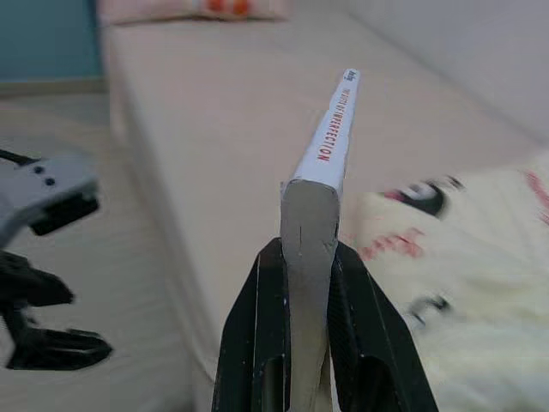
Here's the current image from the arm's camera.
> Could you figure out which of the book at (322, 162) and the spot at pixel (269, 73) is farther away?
The spot at pixel (269, 73)
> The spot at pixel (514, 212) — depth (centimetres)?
57.2 cm
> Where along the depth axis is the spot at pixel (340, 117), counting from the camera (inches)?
5.3 in
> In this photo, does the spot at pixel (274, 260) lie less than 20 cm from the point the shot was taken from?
Yep
